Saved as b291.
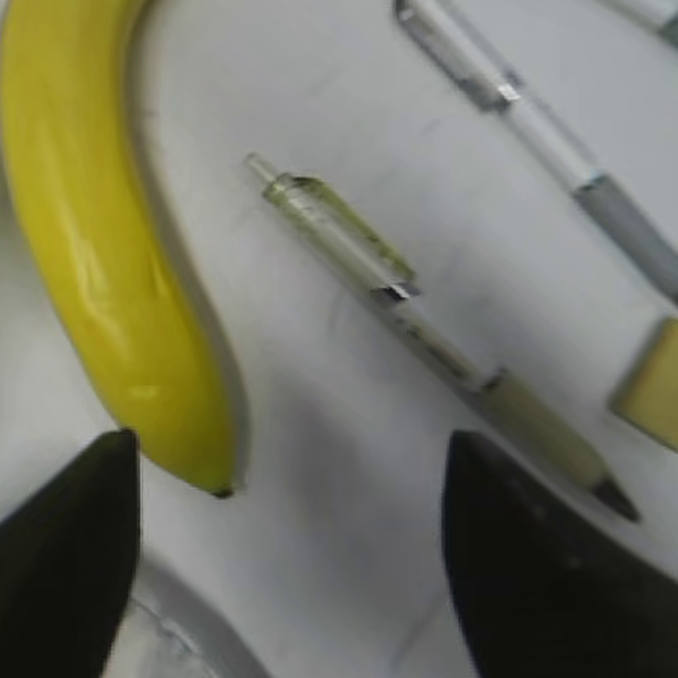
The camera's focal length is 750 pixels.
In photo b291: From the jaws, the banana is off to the left as seen in the photo.
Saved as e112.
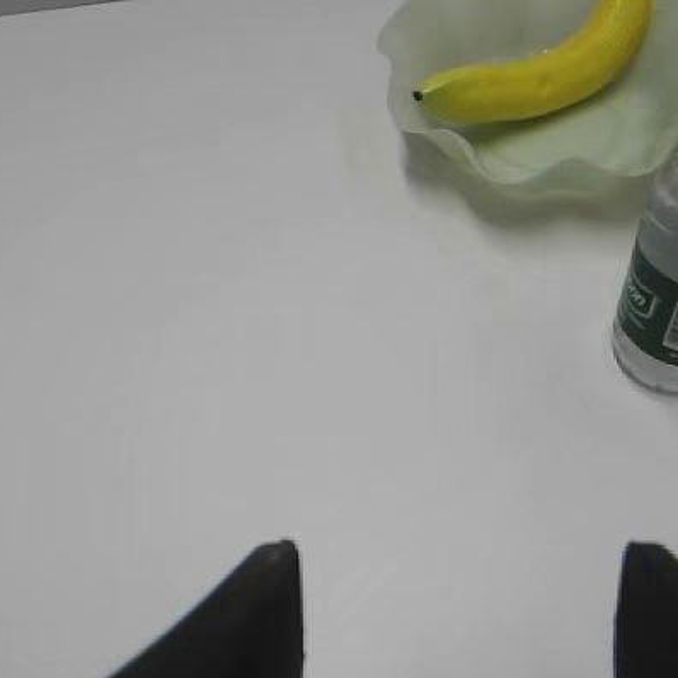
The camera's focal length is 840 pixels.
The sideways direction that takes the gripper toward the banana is right.
